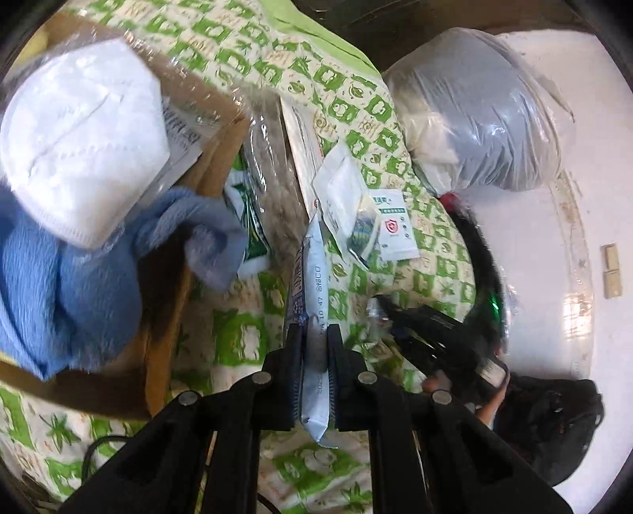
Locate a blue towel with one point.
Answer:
(71, 285)

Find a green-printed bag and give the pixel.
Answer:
(249, 222)

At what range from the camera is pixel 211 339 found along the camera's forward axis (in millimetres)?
142

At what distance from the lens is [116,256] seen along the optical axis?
0.244 ft

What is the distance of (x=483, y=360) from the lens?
169mm

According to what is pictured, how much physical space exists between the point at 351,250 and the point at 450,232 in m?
0.229

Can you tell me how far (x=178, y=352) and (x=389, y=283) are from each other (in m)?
0.287

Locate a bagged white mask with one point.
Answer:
(78, 138)

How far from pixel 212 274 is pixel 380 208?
31.0cm

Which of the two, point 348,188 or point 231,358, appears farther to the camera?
point 348,188

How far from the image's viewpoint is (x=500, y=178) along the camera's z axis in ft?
1.303

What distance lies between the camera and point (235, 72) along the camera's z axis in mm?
182

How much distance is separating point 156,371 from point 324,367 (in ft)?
0.280

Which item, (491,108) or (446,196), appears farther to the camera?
(446,196)

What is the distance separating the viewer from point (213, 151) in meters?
0.140

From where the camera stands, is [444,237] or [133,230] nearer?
[133,230]

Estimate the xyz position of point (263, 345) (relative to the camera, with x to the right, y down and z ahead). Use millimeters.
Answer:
(-35, 56, 165)

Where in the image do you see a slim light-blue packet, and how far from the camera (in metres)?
[313,316], 0.127 metres

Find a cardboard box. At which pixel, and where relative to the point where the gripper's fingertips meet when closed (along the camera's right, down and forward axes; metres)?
(205, 131), offset (-0.072, -0.126, 0.004)

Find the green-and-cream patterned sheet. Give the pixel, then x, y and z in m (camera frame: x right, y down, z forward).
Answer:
[355,118], at (0.065, -0.225, 0.318)

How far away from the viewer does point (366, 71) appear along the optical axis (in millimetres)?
290

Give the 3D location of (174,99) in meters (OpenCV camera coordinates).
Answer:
(-0.094, -0.114, 0.117)

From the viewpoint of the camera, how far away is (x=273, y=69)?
22.3cm
